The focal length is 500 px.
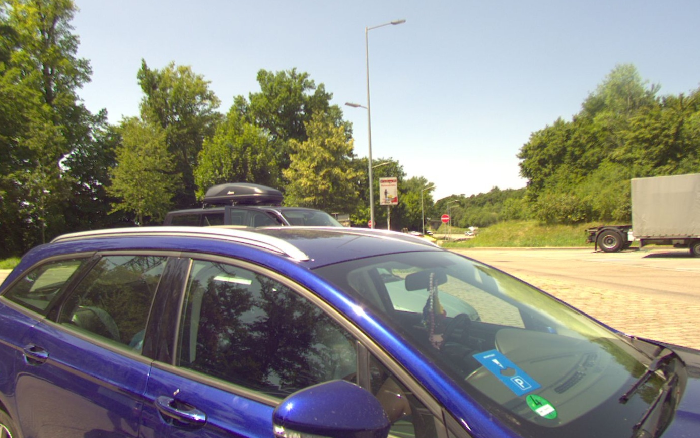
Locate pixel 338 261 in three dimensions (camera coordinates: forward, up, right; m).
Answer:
(2.52, -0.21, -0.06)

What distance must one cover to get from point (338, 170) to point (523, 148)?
3387 centimetres

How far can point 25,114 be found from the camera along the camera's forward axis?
28.1 metres

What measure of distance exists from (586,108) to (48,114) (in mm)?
47283

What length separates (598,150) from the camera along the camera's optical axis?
156 feet

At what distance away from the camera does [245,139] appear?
116 ft

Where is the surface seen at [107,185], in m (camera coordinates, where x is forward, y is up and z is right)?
(35.77, 2.47, -18.13)

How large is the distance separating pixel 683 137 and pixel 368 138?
2460 centimetres

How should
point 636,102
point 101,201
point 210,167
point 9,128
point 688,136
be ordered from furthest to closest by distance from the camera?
point 636,102
point 101,201
point 688,136
point 210,167
point 9,128

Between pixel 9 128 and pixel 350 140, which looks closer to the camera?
pixel 350 140

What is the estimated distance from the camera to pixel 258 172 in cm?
3450

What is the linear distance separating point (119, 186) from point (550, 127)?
1625 inches

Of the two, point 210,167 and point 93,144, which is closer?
point 210,167

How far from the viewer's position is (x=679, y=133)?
3791 cm

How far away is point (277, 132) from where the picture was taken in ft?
259

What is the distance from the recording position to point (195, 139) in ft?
160

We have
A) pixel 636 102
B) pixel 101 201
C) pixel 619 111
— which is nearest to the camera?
pixel 101 201

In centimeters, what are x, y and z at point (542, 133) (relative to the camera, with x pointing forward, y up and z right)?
(5250, 825, 1888)

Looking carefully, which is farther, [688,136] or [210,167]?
[688,136]

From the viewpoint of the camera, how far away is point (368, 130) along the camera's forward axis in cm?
2749

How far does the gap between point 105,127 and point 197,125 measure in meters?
9.60

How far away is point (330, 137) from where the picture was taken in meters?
25.0

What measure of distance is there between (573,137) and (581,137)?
2331 mm
